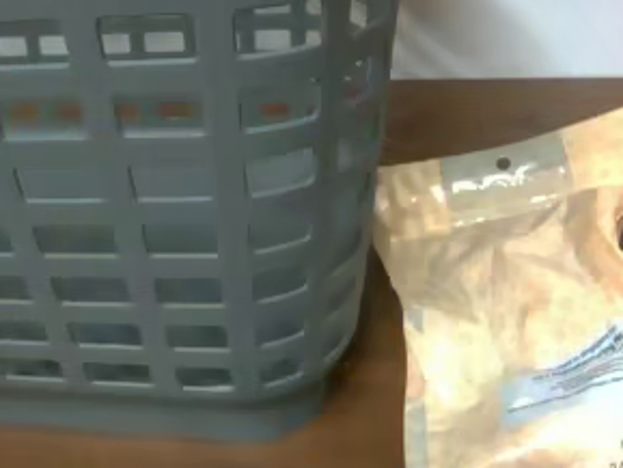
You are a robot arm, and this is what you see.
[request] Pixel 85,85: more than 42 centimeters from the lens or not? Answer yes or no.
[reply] No
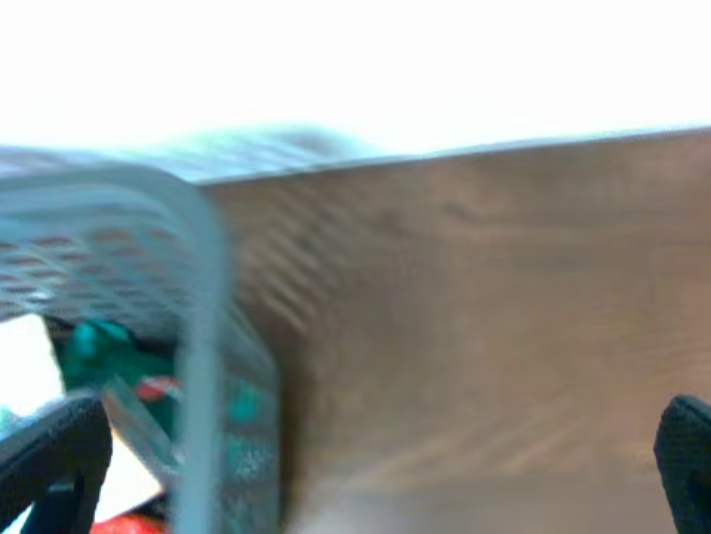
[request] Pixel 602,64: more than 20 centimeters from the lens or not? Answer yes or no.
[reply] Yes
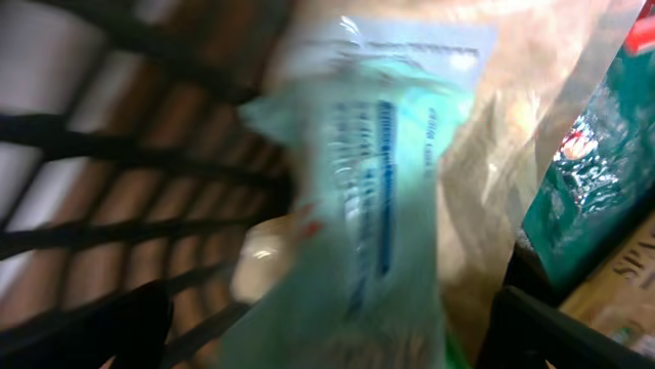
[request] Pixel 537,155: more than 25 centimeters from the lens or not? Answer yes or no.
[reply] No
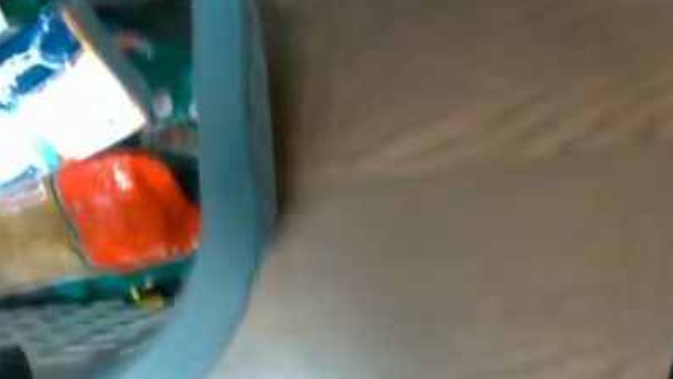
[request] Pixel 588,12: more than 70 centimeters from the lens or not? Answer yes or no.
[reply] No
